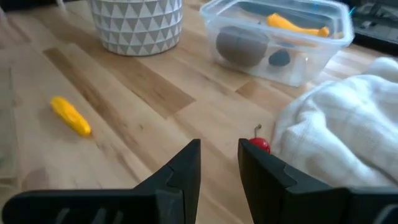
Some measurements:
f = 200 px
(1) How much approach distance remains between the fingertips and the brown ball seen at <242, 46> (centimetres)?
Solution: 15.3
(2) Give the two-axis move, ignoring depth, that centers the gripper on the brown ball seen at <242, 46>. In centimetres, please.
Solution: 3.5 to the right and 4.6 up
